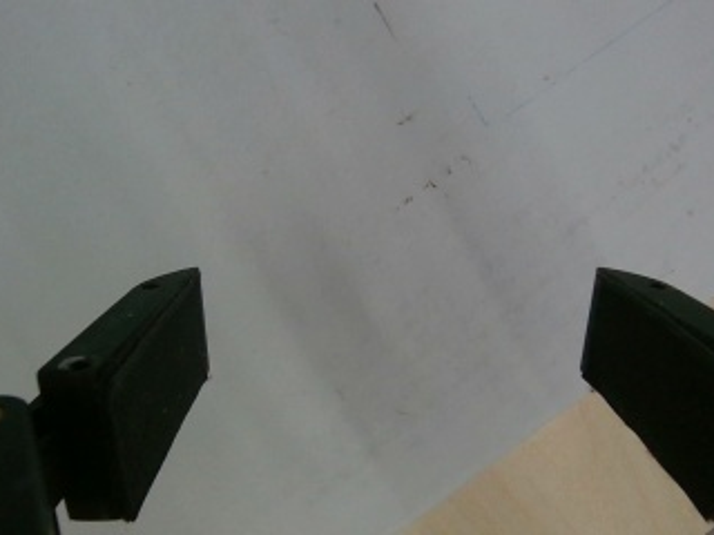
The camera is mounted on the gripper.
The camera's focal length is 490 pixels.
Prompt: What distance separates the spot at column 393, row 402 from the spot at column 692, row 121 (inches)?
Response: Straight line: 6.9 in.

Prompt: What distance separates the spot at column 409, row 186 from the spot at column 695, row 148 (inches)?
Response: Straight line: 5.0 in.

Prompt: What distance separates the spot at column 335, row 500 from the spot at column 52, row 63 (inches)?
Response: Straight line: 7.8 in.

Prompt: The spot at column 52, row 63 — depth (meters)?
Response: The depth is 0.169 m.

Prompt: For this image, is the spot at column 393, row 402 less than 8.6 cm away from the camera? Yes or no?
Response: no

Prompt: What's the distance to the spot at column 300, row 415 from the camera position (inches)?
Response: I'd estimate 7.6 in.

